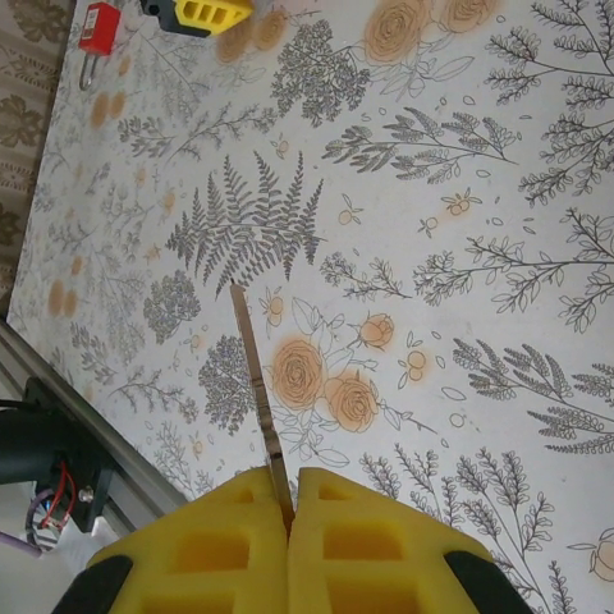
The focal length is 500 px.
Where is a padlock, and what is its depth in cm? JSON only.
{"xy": [102, 26], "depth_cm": 50.3}
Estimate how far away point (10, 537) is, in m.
0.46
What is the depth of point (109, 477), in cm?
41.1
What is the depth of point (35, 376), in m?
0.55
